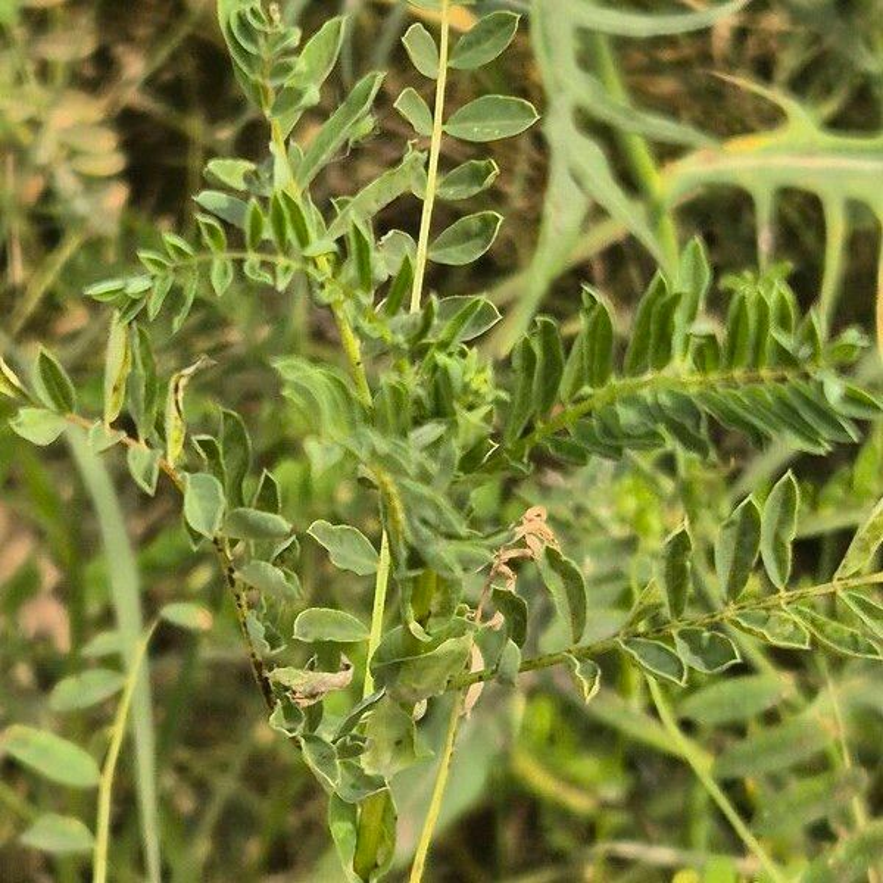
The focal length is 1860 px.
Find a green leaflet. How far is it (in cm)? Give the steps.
Location: (339, 127)
Endpoints: (299, 181), (378, 74)
Size in the image = √((378 - 299)² + (181 - 74)²) = 133 px
Physical size ≈ 1.8 cm
Depth = focal length · physical size / size in the image = 1860 · 1.8 / 133 = 25.2 cm
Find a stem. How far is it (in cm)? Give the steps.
Location: (243, 621)
Endpoints: (218, 537), (271, 710)
Size in the image = √((271 - 218)² + (710 - 537)²) = 181 px
Physical size ≈ 2.5 cm
Depth = focal length · physical size / size in the image = 1860 · 2.5 / 181 = 25.7 cm
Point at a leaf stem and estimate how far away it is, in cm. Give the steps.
Location: (652, 383)
Endpoints: (517, 442), (805, 365)
Size in the image = √((805 - 517)² + (442 - 365)²) = 298 px
Physical size ≈ 3.8 cm
Depth = focal length · physical size / size in the image = 1860 · 3.8 / 298 = 23.7 cm
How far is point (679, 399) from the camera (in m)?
0.238
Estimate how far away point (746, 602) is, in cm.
25.2
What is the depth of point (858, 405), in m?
0.230
